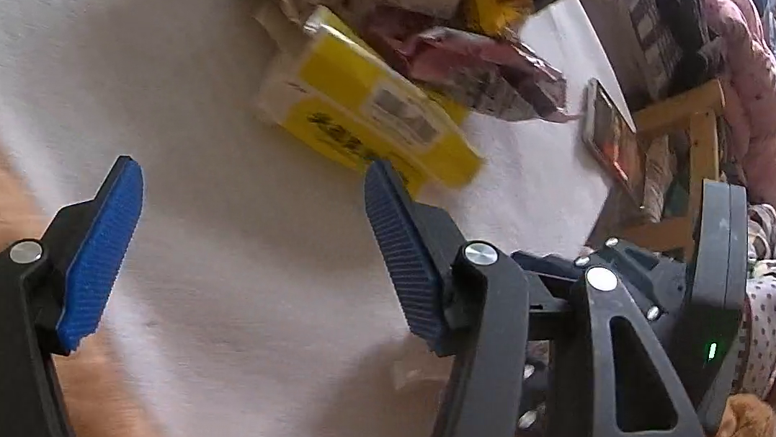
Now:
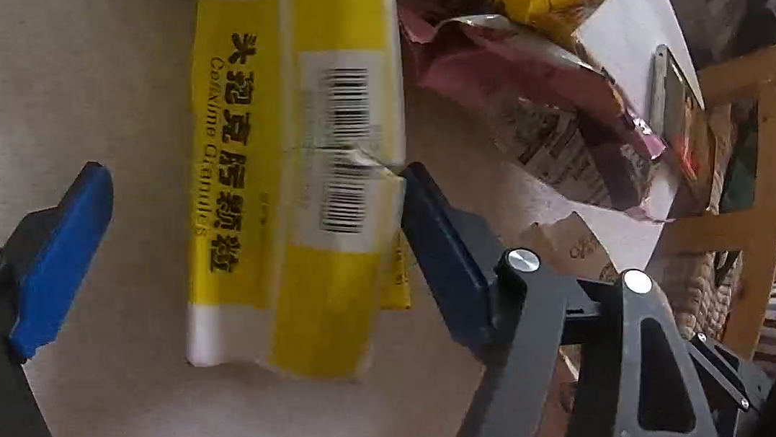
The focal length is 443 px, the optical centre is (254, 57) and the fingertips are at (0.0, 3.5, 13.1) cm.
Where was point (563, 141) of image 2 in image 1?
[495, 87]
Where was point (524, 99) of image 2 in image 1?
[465, 68]
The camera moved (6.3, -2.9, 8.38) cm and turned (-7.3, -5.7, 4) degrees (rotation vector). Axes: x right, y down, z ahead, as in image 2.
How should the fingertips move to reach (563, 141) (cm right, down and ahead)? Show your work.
Match in image 1: (495, 87)
Lens distortion: too large to triangulate
Depth by eye ≈ 11.6 cm
Right of the camera ≈ 10.0 cm
Down from the camera ≈ 2.7 cm
Offset = (right, down, depth) − fingertips = (10.0, 2.7, 11.6) − (0.0, 3.5, 13.1) = (10.0, -0.8, -1.5) cm
Between the fingers? no
